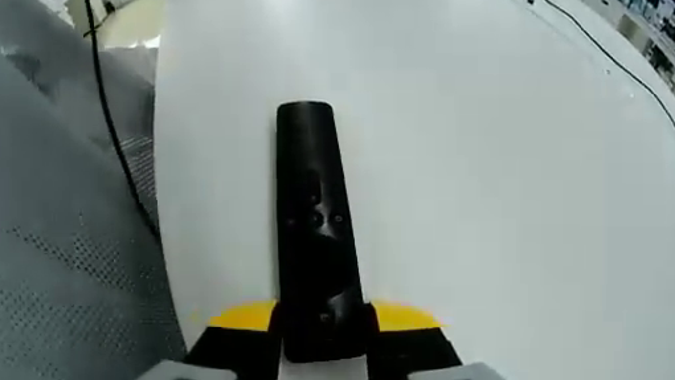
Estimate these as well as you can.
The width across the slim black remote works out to 3.6 cm.
